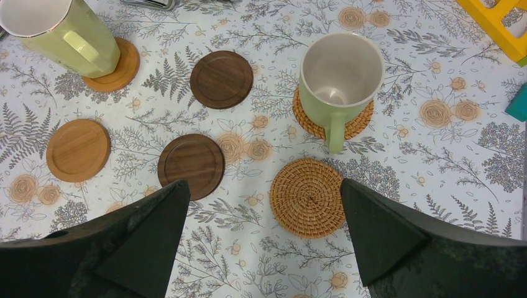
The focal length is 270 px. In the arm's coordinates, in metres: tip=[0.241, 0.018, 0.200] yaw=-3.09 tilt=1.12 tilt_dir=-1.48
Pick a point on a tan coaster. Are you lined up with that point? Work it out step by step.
Tan coaster: at (114, 81)
Going straight down, the gripper lands at: (277, 203)
Error right in the image ≈ -0.236 m
Error up in the image ≈ 0.176 m
Image right, in the arm's axes = (cos(yaw), sin(yaw)) = (cos(-3.09), sin(-3.09)) = (-0.999, -0.052)
Image up, in the arm's axes = (-sin(yaw), cos(yaw)) = (0.052, -0.999)
Move = error right × image right + error up × image up = -0.236 × (-0.999, -0.052) + 0.176 × (0.052, -0.999) = (0.245, -0.164) m
Goal = tip + move = (0.241, 0.018) + (0.245, -0.164) = (0.486, -0.146) m
Length of the move = √(0.245² + (-0.164)²) = 0.295 m
Lined up (within 0.02 m)? 0.295 ≥ 0.02, so no
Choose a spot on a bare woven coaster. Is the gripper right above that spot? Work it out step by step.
Bare woven coaster: at (304, 197)
Going straight down, the gripper lands at: (277, 203)
Error right in the image ≈ 0.033 m
Error up in the image ≈ 0.008 m
Image right, in the arm's axes = (cos(yaw), sin(yaw)) = (cos(-3.09), sin(-3.09)) = (-0.999, -0.052)
Image up, in the arm's axes = (-sin(yaw), cos(yaw)) = (0.052, -0.999)
Move = error right × image right + error up × image up = 0.033 × (-0.999, -0.052) + 0.008 × (0.052, -0.999) = (-0.033, -0.010) m
Goal = tip + move = (0.241, 0.018) + (-0.033, -0.010) = (0.208, 0.008) m
Length of the move = √((-0.033)² + (-0.010)²) = 0.034 m
Lined up (within 0.02 m)? 0.034 ≥ 0.02, so no
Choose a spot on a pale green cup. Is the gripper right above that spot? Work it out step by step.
Pale green cup: at (343, 61)
Going straight down, the gripper lands at: (277, 203)
Error right in the image ≈ 0.078 m
Error up in the image ≈ 0.152 m
Image right, in the arm's axes = (cos(yaw), sin(yaw)) = (cos(-3.09), sin(-3.09)) = (-0.999, -0.052)
Image up, in the arm's axes = (-sin(yaw), cos(yaw)) = (0.052, -0.999)
Move = error right × image right + error up × image up = 0.078 × (-0.999, -0.052) + 0.152 × (0.052, -0.999) = (-0.070, -0.156) m
Goal = tip + move = (0.241, 0.018) + (-0.070, -0.156) = (0.171, -0.138) m
Length of the move = √((-0.070)² + (-0.156)²) = 0.171 m
Lined up (within 0.02 m)? 0.171 ≥ 0.02, so no
